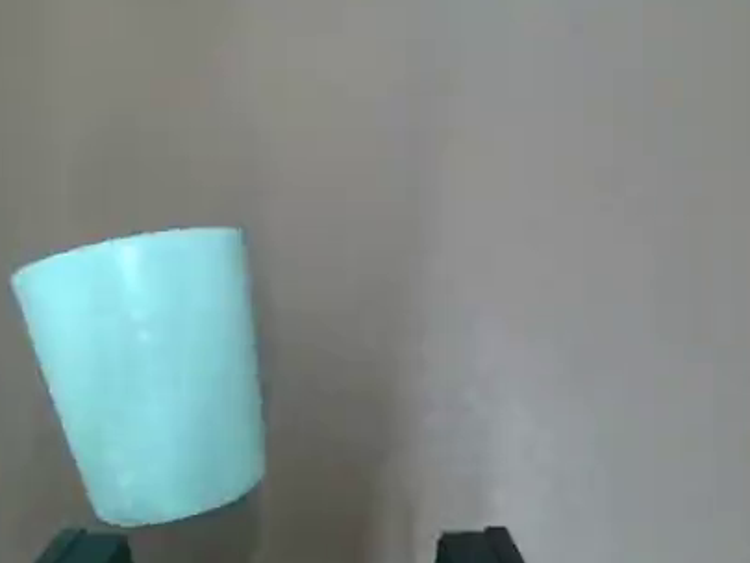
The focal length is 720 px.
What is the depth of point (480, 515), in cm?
25.7
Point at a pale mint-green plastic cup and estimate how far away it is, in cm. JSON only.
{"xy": [139, 323], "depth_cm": 21.1}
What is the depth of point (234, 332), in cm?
22.7
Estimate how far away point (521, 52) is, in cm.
28.5
